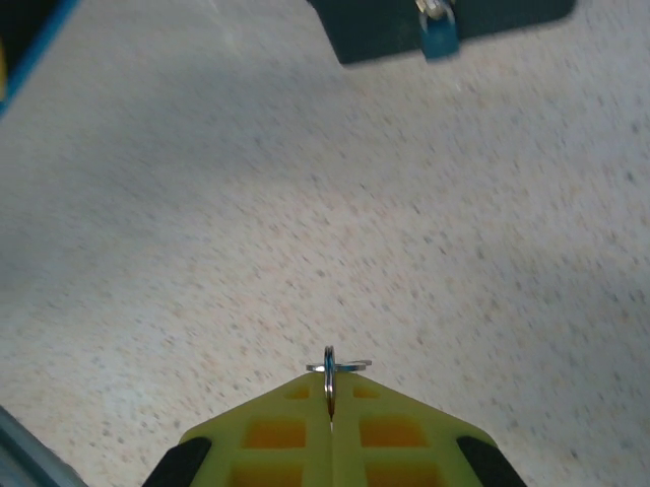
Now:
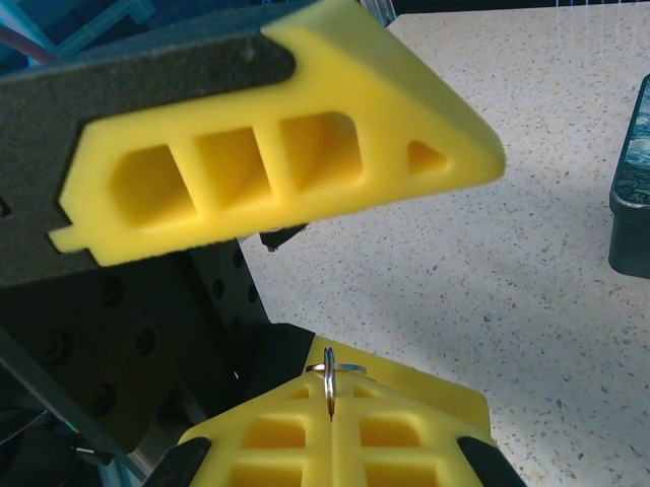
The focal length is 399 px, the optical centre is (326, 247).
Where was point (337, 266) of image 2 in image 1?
[133, 151]
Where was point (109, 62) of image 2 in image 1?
moved
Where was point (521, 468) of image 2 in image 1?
[294, 235]
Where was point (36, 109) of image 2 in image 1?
out of view
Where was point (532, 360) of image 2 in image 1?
[294, 157]
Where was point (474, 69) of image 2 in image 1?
out of view
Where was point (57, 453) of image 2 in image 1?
out of view
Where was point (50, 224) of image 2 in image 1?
out of view
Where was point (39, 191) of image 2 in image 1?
out of view
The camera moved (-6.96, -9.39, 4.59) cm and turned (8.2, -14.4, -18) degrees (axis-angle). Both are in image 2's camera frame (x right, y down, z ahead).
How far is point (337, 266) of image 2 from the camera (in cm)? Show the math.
Match in image 1: (133, 151)
Lens distortion: small
Without the rotation = (133, 151) rotated by (-8.2, 14.4, 18) degrees = (274, 180)
Disparity in y = 180 - 266 = -86 px
Pixels from centre = 180 - 247 = -67 px
Depth = (focal length * move down - pixels from centre * move ahead) / disparity = (399 * (-9.39) - (-67) * 4.59) / (-86) = (-3746.61 - (-307.53)) / (-86) = -3439.08 / (-86) = 40.0 cm
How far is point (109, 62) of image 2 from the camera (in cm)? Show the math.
Match in image 1: it moved, so can't triangulate
Depth ≈ 4.2 cm
